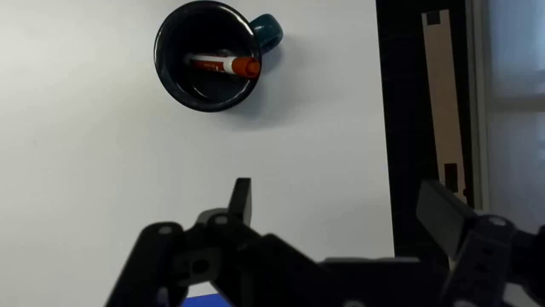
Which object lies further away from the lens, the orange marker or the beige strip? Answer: the beige strip
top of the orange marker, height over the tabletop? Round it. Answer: roughly 11 cm
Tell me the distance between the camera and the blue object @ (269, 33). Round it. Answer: roughly 31 cm
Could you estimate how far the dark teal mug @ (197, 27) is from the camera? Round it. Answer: roughly 32 cm
